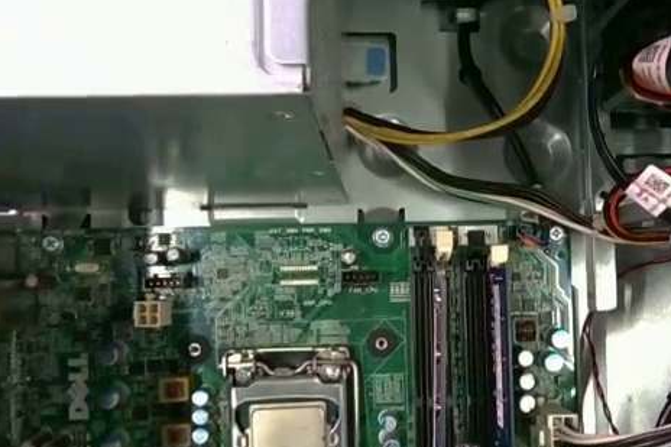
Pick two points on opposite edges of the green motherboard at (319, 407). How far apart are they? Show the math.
Real size ≈ 22.7 cm
Endpoints: (9, 415), (575, 402)
Size in the image = √((575 − 9)² + (415 − 402)²) = 566 px
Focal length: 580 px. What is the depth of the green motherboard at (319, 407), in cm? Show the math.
Distance from the camera = focal length × real size / size in the image = 580 × 22.7 / 566 = 23.3 cm
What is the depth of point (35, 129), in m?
0.113
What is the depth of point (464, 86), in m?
0.253
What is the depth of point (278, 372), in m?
0.229
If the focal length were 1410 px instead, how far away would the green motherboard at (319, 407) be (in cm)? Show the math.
Distance from the camera = focal length × real size / size in the image = 1410 × 22.7 / 566 = 56.5 cm
